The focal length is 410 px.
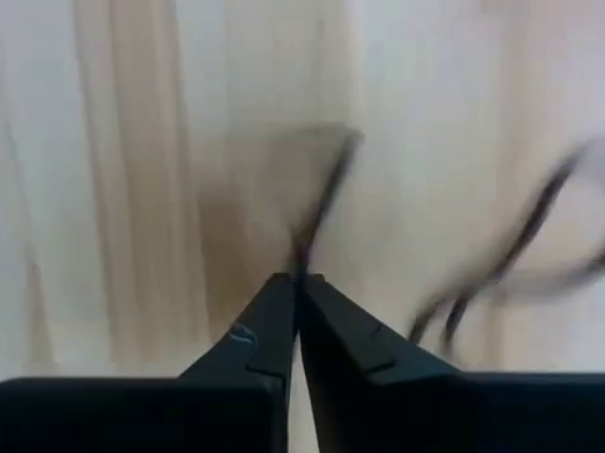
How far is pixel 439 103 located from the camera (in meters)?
0.11

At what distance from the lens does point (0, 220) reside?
0.10 meters

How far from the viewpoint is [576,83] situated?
0.379 ft

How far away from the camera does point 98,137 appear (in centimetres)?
10.0

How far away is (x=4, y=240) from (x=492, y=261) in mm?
133

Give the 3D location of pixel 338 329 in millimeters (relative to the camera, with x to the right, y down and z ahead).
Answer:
(6, 18, 74)

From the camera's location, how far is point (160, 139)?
0.336 ft

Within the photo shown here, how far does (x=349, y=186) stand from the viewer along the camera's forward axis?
112mm

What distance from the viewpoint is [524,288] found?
0.406ft

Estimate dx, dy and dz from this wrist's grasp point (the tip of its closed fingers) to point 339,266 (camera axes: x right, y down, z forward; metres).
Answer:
(0.010, -0.007, 0.005)

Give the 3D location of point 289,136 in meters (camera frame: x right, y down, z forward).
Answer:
(-0.004, -0.023, 0.107)

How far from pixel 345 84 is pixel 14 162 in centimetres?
8.8

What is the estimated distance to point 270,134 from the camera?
10.6cm

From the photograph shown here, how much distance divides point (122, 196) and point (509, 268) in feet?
0.36

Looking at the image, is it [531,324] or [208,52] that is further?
[531,324]

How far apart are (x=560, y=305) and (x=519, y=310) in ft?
0.04

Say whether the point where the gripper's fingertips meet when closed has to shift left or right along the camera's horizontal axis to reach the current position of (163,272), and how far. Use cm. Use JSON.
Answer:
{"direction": "left", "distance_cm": 3.8}

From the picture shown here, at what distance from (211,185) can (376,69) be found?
52 millimetres

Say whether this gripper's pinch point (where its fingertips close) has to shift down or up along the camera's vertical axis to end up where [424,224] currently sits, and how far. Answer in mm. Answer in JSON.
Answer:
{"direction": "up", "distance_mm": 19}

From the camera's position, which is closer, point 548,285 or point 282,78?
point 282,78

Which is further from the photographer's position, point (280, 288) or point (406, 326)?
point (406, 326)

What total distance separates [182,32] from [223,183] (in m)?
0.04

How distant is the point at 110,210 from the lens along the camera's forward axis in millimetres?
103

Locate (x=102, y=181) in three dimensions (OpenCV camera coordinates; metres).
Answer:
(-0.052, -0.012, 0.102)

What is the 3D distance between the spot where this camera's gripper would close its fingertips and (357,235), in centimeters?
2.2
